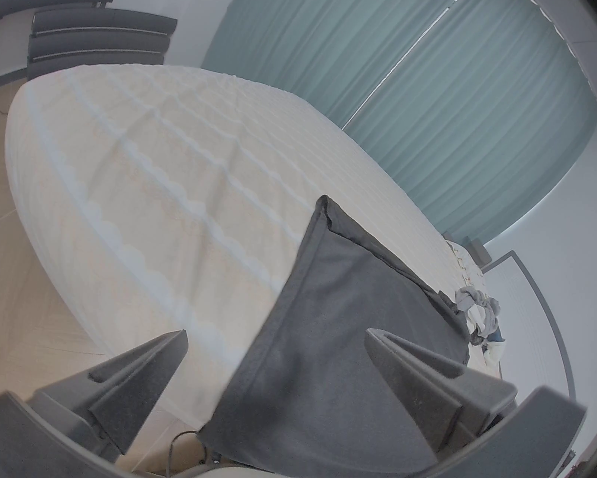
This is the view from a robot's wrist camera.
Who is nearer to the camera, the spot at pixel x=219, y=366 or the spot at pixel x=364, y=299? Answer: The spot at pixel x=219, y=366
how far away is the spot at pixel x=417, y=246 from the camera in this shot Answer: 23.6 inches
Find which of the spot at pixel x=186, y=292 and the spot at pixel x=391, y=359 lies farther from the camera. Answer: The spot at pixel x=186, y=292
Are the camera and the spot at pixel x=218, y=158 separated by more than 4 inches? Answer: Yes
